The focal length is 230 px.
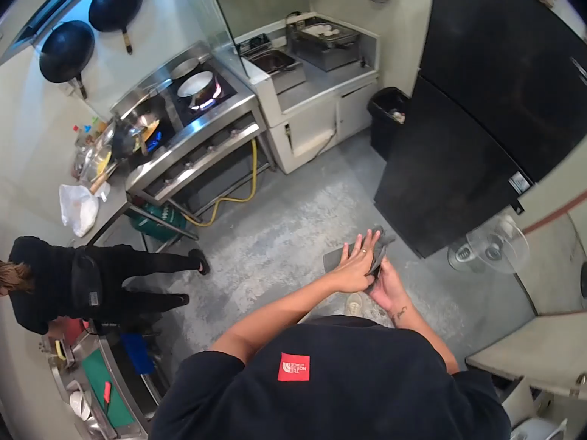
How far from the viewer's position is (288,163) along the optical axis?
1.569 metres

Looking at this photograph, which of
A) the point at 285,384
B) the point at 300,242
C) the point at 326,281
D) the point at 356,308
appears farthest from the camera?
the point at 300,242

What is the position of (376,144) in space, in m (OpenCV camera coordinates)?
(0.589, -0.537, 1.511)

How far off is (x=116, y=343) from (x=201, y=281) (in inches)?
30.50

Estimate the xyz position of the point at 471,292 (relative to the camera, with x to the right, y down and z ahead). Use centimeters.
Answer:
(123.7, 49.1, 120.3)

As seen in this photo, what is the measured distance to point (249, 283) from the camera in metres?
1.483

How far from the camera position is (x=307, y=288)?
0.398 meters

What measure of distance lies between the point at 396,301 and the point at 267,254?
119.6 cm

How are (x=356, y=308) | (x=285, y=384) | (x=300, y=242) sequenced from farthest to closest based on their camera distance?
1. (x=300, y=242)
2. (x=356, y=308)
3. (x=285, y=384)

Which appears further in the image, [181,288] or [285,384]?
[181,288]

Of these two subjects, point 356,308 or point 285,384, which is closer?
point 285,384

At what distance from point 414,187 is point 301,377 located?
141.7 centimetres

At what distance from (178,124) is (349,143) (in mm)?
1329

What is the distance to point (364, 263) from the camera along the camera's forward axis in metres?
0.440

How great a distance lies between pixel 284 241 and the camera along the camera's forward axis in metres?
1.550

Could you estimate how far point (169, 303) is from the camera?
1544 millimetres

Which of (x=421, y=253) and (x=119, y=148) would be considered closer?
(x=119, y=148)

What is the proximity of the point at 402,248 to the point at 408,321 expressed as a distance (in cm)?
109.3

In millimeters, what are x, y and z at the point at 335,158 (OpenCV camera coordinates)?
(324, -477, 1728)

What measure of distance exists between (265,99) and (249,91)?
99mm

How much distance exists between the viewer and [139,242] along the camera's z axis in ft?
5.075

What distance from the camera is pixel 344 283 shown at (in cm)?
40.6

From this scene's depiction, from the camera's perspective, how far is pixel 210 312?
1.445m
